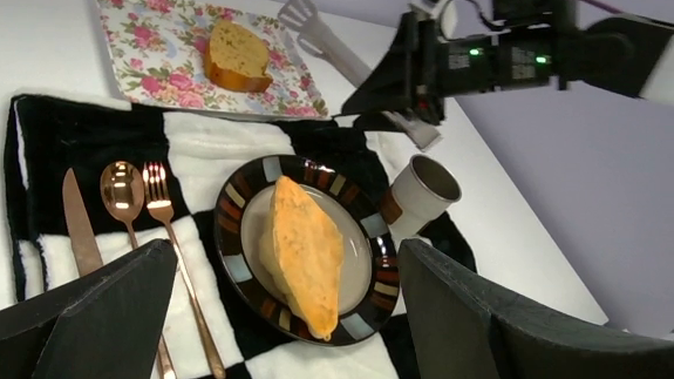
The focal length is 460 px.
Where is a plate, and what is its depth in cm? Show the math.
Position in the image: (370, 288)
Edges: (232, 175), (382, 325)
Span in the image = sqrt((382 - 232)^2 + (325 - 175)^2) = 212 px
Actual span: about 21.7 cm
Depth = focal length * actual span / span in the image = 460 * 21.7 / 212 = 47.1 cm
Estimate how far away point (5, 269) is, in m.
0.344
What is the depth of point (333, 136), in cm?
62.1
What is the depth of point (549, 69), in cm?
40.9
